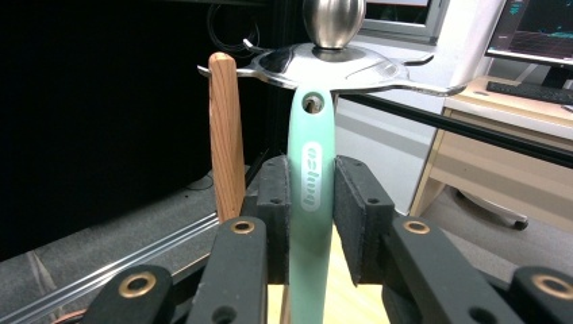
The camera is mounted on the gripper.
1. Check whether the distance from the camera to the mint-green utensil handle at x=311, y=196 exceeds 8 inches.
No
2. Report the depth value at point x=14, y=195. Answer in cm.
102.2 centimetres
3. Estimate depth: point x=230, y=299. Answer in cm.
4.9 centimetres
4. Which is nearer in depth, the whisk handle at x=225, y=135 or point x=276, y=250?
Point x=276, y=250
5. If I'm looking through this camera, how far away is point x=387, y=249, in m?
0.073 metres
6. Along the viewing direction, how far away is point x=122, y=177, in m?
1.315 metres
